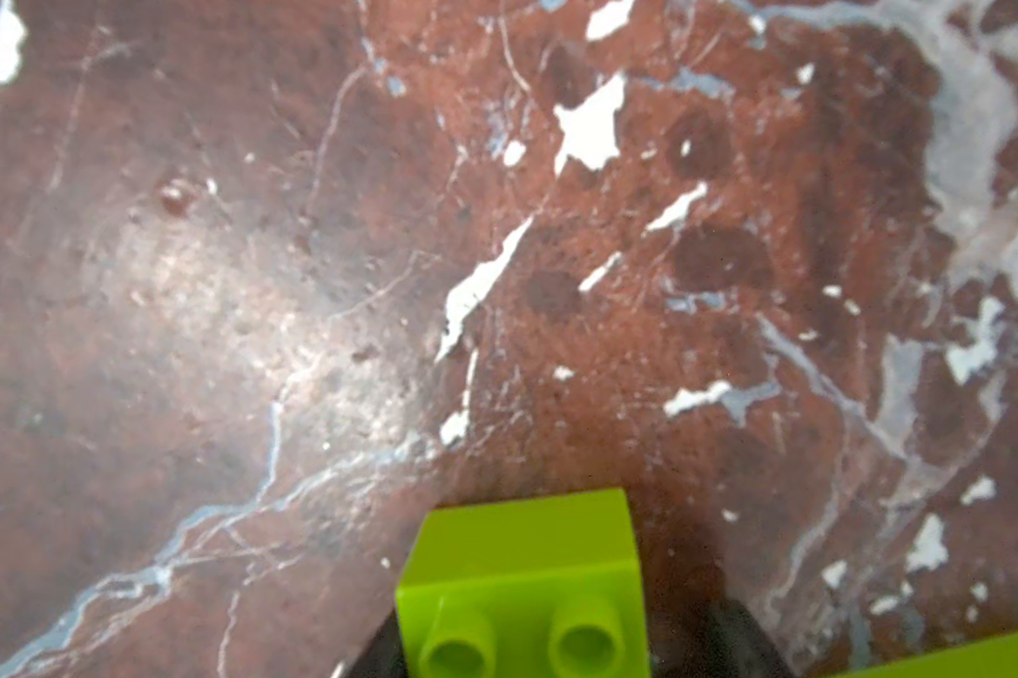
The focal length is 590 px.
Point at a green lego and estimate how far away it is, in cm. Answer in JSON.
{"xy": [517, 596], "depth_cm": 7.6}
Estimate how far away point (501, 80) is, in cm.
8.4
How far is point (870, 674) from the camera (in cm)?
9.6
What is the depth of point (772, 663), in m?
0.07
